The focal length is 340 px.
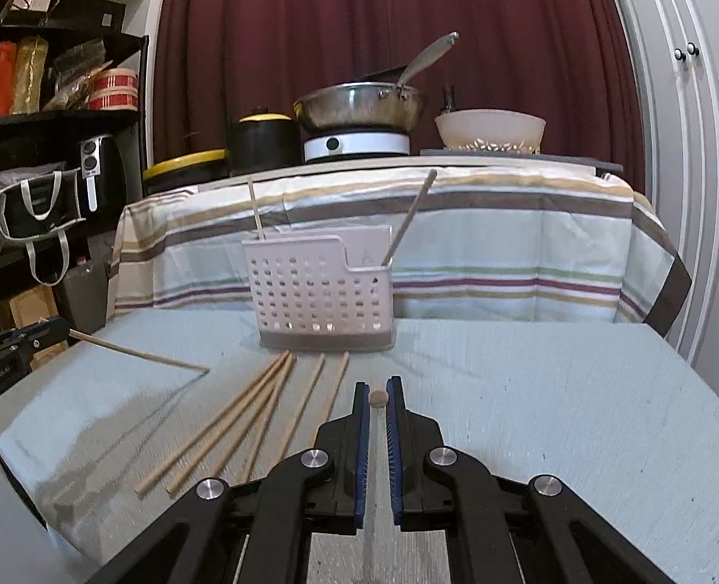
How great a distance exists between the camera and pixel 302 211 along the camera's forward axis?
1.982ft

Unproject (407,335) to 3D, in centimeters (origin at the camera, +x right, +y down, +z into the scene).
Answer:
(6.5, 5.9, 45.1)

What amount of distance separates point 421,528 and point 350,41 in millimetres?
1305

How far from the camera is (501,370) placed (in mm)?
347

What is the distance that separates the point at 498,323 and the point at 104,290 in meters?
1.125

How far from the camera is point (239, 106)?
3.529 ft

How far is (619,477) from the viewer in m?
0.171

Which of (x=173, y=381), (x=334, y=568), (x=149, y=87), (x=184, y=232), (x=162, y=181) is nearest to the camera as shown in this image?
(x=334, y=568)

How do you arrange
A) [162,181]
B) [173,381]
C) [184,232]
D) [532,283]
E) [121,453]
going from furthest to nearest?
[162,181] > [184,232] > [532,283] > [173,381] > [121,453]

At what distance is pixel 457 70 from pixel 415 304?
0.830 m

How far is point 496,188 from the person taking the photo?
49.8cm

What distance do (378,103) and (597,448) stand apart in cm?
69.3

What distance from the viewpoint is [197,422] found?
29.6 cm

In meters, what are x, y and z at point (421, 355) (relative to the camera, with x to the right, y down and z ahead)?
(0.075, 0.076, 0.397)

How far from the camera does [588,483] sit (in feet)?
0.582

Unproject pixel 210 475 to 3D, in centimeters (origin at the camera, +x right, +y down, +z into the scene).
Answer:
(-12.5, 14.8, 22.7)

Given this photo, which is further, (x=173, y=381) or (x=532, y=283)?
(x=532, y=283)

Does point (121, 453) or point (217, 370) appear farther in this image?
point (217, 370)

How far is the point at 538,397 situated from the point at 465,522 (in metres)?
0.295

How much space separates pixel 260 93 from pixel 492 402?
125.9 cm

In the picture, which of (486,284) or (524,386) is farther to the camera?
(486,284)

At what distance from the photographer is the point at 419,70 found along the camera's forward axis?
20.47 inches

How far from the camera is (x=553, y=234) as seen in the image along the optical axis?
48.6 cm
